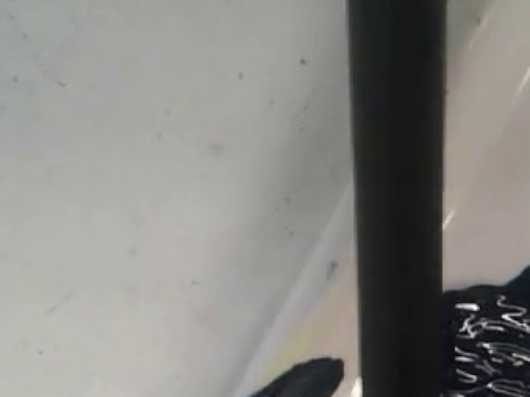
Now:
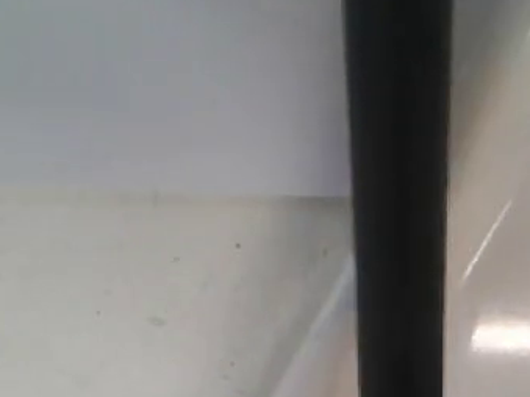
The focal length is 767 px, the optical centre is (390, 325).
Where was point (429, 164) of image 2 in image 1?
moved
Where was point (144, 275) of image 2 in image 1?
[211, 95]
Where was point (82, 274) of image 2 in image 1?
[151, 92]
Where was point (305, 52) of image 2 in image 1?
out of view
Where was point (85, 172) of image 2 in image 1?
out of view
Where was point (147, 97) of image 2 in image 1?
out of view
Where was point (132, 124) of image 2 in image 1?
out of view
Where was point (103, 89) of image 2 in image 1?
out of view
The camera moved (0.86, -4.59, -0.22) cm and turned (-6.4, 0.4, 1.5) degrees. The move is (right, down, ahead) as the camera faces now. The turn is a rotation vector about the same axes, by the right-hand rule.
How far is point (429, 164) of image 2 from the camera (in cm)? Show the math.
Match in image 1: it moved, so can't triangulate
Estimated depth ~ 8.8 cm
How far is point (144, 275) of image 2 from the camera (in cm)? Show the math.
Match in image 1: (211, 95)
Lens distortion: small
With the camera's turn undone = (211, 95) rotated by (6.4, -0.4, -1.5) degrees = (191, 3)
Shift in y = 3 - 275 = -272 px
Pixels from centre = 3 - 325 = -322 px
Depth = (focal length * move down - pixels from centre * move ahead) / shift = (767 * (-4.59) - (-322) * (-0.22)) / (-272) = (-3520.53 - 70.84) / (-272) = -3591.37 / (-272) = 13.2 cm
